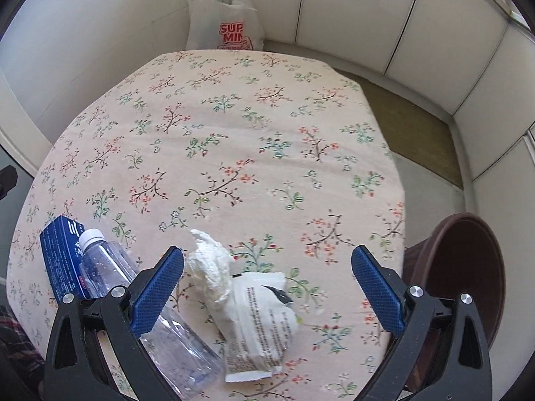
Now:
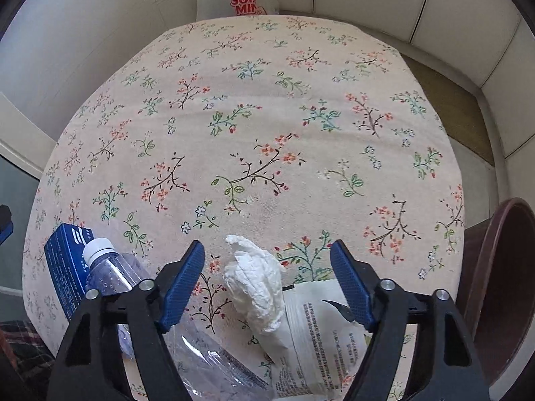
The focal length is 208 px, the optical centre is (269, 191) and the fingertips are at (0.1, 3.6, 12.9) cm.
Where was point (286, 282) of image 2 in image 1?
[236, 271]
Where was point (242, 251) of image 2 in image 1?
[201, 240]
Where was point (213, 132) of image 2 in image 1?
[189, 154]
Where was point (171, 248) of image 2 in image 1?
[150, 242]
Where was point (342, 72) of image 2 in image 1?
[300, 108]
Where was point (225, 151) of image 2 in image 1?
[197, 170]
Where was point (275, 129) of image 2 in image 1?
[237, 155]
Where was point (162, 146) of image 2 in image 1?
[148, 162]
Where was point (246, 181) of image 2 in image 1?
[210, 194]
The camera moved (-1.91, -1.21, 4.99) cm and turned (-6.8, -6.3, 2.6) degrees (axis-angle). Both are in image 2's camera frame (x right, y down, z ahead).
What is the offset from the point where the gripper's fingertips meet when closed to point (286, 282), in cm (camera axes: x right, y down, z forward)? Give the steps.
Match in image 1: (236, 271)
Lens distortion: small
Corrected for the turn = (236, 271) rotated by (6.8, 6.3, -2.6) degrees = (263, 244)
Parallax in y = 244 - 282 = -38 px
Pixels from centre = 244 - 191 = 53 px
Depth = (focal length · move down - pixels from centre · move ahead) / parallax = (208 · (-1.21) - 53 · 4.99) / (-38) = (-251.68 - 264.47) / (-38) = -516.15 / (-38) = 13.6 cm
Right of the camera ≈ 1.2 cm
Down from the camera ≈ 6.4 cm
Offset = (right, down, depth) - fingertips = (1.2, 6.4, 13.6) - (0.1, 3.6, 12.9) = (1.1, 2.8, 0.7) cm
Between the fingers? no
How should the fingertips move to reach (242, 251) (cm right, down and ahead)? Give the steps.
Match in image 1: (201, 240)
Lens distortion: small
Corrected for the turn = (201, 240) rotated by (6.8, 6.3, -2.6) degrees = (228, 216)
Parallax in y = 216 - 251 = -35 px
Pixels from centre = 216 - 191 = 25 px
Depth = (focal length · move down - pixels from centre · move ahead) / parallax = (208 · (-1.21) - 25 · 4.99) / (-35) = (-251.68 - 124.75) / (-35) = -376.43 / (-35) = 10.8 cm
Right of the camera ≈ -1.4 cm
Down from the camera ≈ 3.3 cm
Offset = (right, down, depth) - fingertips = (-1.4, 3.3, 10.8) - (0.1, 3.6, 12.9) = (-1.5, -0.3, -2.1) cm
Between the fingers? yes
